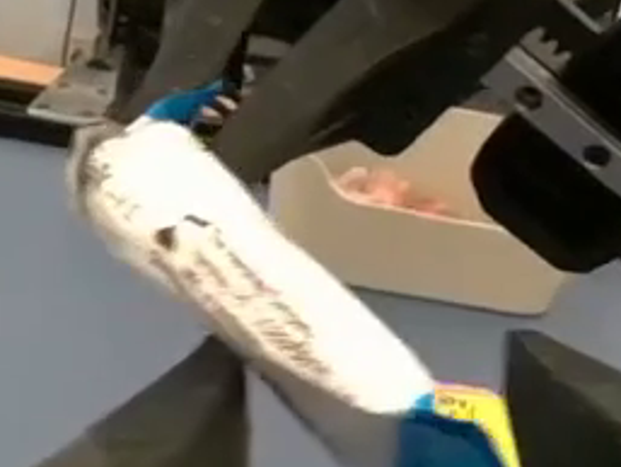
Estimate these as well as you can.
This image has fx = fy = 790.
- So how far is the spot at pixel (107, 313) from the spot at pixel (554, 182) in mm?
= 260
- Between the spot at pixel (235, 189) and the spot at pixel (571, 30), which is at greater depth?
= spot at pixel (571, 30)
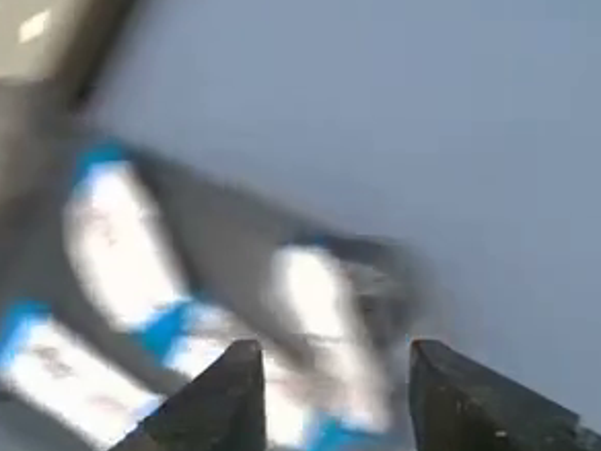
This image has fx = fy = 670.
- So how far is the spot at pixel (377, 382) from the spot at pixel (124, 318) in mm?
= 115
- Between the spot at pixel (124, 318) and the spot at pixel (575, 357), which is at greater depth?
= spot at pixel (124, 318)
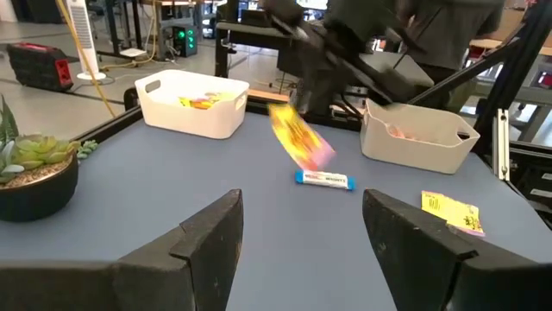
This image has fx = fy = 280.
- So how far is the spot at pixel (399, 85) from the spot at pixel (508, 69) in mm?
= 425
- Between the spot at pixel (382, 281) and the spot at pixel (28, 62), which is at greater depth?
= spot at pixel (28, 62)
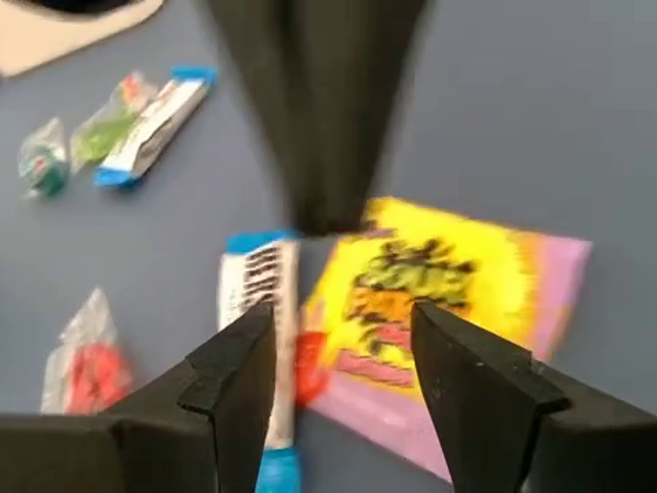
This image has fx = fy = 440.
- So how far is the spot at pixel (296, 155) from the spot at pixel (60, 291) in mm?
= 190
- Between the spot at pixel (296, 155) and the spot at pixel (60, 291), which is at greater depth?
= spot at pixel (60, 291)
